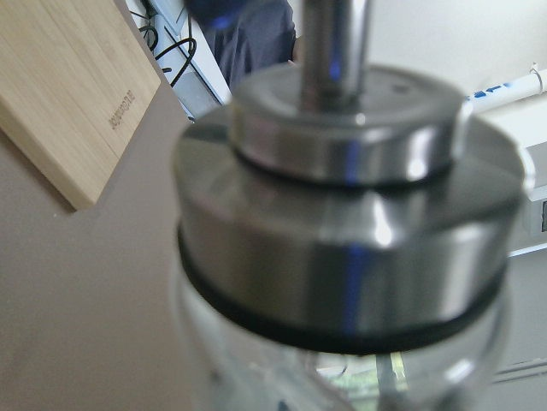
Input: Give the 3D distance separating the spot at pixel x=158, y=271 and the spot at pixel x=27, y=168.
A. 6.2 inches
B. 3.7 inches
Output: A
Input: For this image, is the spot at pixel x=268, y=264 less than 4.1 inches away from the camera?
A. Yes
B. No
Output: B
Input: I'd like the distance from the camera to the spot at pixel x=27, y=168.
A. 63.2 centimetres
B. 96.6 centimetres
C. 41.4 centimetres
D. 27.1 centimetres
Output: D
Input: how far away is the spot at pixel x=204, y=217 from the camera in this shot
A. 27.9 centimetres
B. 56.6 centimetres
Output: A
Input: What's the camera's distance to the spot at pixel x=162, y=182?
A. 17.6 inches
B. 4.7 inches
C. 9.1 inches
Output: A
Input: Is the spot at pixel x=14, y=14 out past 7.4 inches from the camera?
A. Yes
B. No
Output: A
